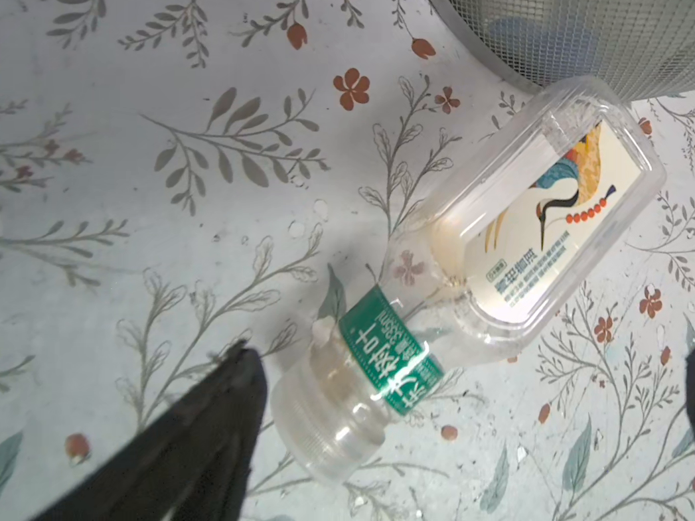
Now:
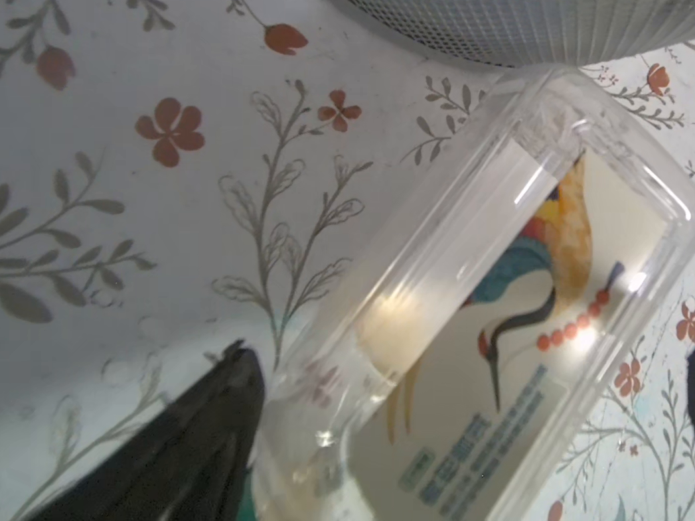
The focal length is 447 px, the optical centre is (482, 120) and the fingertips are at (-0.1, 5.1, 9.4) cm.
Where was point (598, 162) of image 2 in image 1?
[607, 128]
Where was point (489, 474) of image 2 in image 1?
[532, 285]
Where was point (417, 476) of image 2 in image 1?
[495, 275]
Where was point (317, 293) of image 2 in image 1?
[417, 211]
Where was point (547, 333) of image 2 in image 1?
[572, 214]
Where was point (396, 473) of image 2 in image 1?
[485, 270]
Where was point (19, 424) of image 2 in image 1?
[239, 246]
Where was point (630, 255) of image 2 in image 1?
[620, 183]
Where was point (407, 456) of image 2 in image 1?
[492, 261]
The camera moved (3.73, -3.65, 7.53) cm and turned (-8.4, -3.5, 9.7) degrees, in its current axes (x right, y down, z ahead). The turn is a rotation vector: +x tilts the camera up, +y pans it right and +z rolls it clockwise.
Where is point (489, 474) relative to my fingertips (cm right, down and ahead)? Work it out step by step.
Same point in image 1: (532, 285)
Lens distortion: small
Corrected for the turn = (532, 285) rotated by (8.4, 3.5, -9.7) degrees = (578, 203)
Disparity in y = 203 - 474 = -271 px
Pixels from centre = 203 - 120 = 83 px
Depth = (focal length * move down - pixels from centre * move ahead) / disparity = (447 * (-3.65) - 83 * 7.53) / (-271) = (-1631.55 - 624.99) / (-271) = -2256.54 / (-271) = 8.3 cm
Right of the camera: about 0.2 cm
Down from the camera: about 6.2 cm
Offset = (right, down, depth) - fingertips = (0.2, 6.2, 8.3) - (-0.1, 5.1, 9.4) = (0.3, 1.1, -1.1) cm
Between the fingers? yes
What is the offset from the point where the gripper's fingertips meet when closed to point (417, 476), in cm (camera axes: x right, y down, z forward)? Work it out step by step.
Same point in image 1: (495, 275)
Lens distortion: small
Corrected for the turn = (495, 275) rotated by (8.4, 3.5, -9.7) degrees = (541, 199)
Disparity in y = 199 - 476 = -277 px
Pixels from centre = 199 - 120 = 79 px
Depth = (focal length * move down - pixels from centre * move ahead) / disparity = (447 * (-3.65) - 79 * 7.53) / (-277) = (-1631.55 - 594.87) / (-277) = -2226.42 / (-277) = 8.0 cm
Right of the camera: about -1.1 cm
Down from the camera: about 6.0 cm
Offset = (right, down, depth) - fingertips = (-1.1, 6.0, 8.0) - (-0.1, 5.1, 9.4) = (-1.0, 0.9, -1.4) cm
Between the fingers? yes
